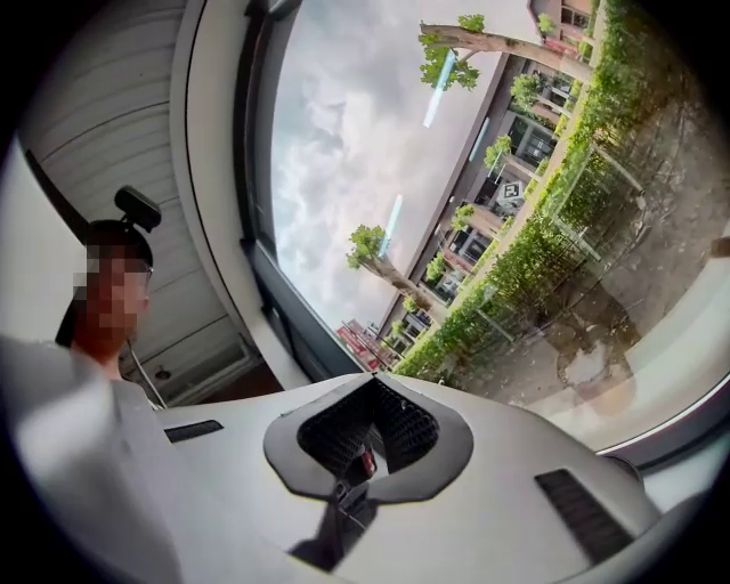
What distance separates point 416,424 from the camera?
66 mm

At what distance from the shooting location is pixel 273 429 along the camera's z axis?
4.8 centimetres

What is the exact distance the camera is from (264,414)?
0.054 m

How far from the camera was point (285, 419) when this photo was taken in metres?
0.054

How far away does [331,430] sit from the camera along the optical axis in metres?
0.065

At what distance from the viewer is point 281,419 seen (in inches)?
2.12

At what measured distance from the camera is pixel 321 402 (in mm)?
68

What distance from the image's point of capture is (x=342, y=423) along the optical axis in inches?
2.83

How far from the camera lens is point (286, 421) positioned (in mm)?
53
